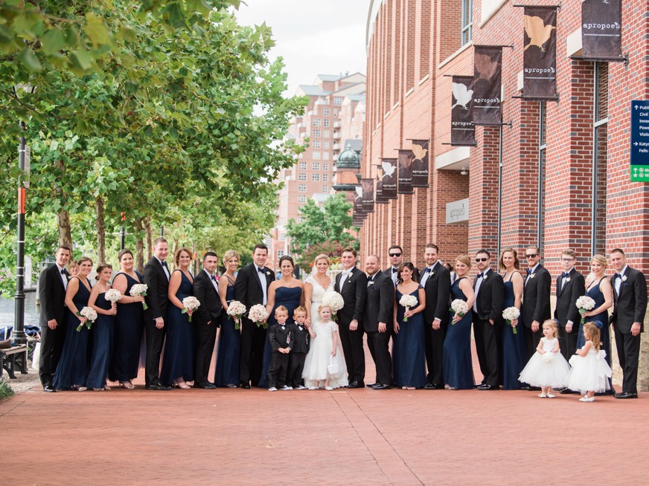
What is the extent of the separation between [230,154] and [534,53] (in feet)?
22.8

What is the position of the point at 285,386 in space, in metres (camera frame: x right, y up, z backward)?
(-0.57, -2.10, -14.78)

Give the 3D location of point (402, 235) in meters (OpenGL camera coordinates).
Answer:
(2.99, 0.27, -38.71)

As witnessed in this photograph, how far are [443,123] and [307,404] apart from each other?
1978 cm

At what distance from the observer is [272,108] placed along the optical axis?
30.1 m

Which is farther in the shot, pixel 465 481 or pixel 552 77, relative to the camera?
pixel 552 77

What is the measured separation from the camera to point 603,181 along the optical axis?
59.1 ft

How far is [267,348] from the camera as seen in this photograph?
14.8 m

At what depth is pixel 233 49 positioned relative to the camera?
63.9 ft

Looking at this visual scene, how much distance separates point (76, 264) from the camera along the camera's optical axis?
15.1 m

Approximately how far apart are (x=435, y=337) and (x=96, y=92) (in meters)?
6.55

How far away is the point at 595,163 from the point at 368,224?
36516 mm

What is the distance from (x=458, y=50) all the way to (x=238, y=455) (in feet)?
73.1

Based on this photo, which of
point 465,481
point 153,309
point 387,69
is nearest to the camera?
point 465,481

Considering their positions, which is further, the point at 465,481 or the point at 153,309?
the point at 153,309

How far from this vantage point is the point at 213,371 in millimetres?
18315

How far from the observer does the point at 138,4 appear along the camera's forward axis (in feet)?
49.5

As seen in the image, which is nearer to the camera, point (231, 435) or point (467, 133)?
point (231, 435)

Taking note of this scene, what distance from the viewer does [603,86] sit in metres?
17.8

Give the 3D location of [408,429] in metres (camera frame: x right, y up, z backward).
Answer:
(0.87, -1.92, -10.37)

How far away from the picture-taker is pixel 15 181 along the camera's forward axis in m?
19.3

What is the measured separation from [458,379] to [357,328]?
1666mm

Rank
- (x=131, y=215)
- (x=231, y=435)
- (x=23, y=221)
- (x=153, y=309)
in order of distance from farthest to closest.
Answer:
(x=131, y=215), (x=23, y=221), (x=153, y=309), (x=231, y=435)
